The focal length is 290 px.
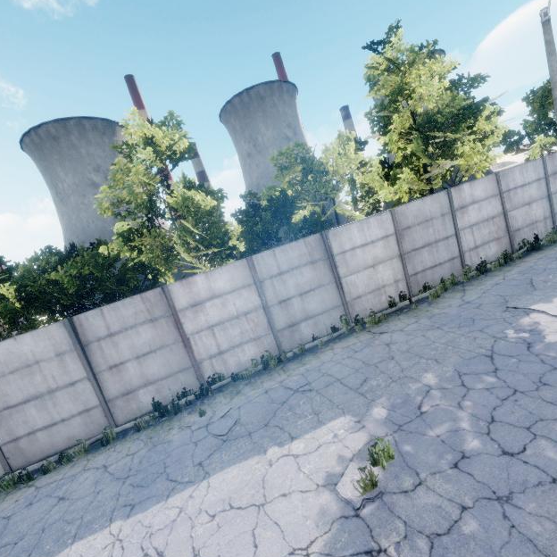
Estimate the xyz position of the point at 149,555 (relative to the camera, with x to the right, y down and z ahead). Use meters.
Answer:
(-2.01, 4.32, 4.41)

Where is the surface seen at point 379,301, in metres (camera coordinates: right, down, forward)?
(4.01, 0.91, 11.25)

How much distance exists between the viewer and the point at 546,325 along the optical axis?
270 inches

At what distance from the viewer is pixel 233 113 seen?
263 feet

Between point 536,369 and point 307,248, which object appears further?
point 307,248

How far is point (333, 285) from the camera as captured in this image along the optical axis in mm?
10734

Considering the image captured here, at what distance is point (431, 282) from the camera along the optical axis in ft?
39.0

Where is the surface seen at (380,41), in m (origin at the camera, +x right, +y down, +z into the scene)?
(5.01, -11.58, 14.06)

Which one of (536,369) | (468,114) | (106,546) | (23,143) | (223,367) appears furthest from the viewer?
(23,143)

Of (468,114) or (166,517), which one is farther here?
(468,114)

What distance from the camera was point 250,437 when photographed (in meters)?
6.39

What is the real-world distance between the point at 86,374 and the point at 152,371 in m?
1.85

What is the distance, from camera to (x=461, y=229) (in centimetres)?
1217

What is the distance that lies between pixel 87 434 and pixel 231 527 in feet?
22.4

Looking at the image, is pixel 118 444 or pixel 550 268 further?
pixel 550 268

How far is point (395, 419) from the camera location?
5.50 meters

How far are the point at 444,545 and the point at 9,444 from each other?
11081 millimetres

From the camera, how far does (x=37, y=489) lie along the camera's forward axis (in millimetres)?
7146

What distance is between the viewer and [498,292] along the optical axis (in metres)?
9.54

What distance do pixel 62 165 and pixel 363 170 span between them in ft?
243

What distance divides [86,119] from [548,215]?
275ft

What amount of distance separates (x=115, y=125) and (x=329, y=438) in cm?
8765

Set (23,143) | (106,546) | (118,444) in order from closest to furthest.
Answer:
(106,546), (118,444), (23,143)
